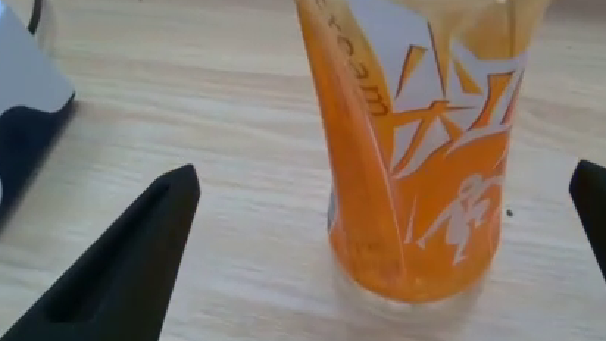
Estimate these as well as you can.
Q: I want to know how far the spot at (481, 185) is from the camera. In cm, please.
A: 14.0
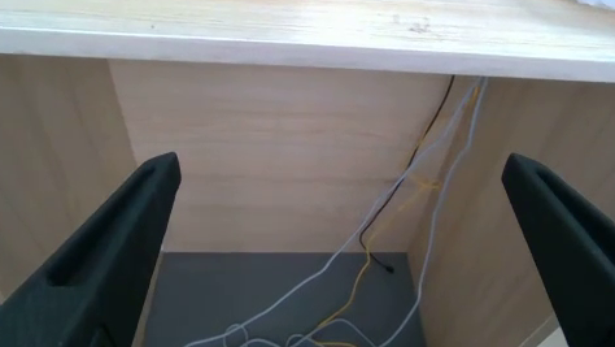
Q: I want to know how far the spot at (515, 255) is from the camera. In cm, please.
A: 75.1
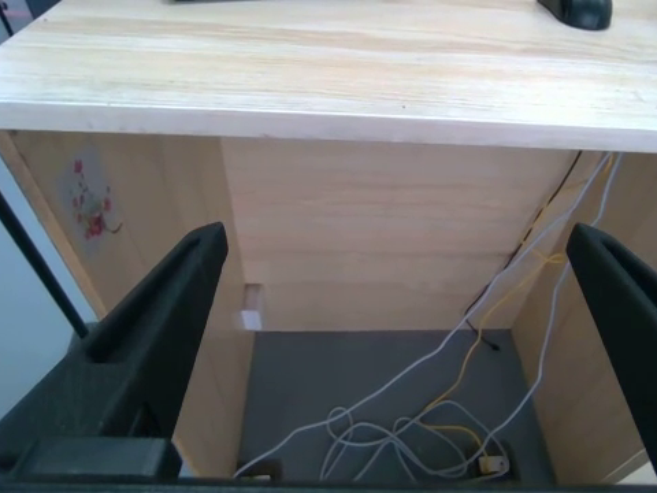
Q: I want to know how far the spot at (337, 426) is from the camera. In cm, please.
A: 109.7
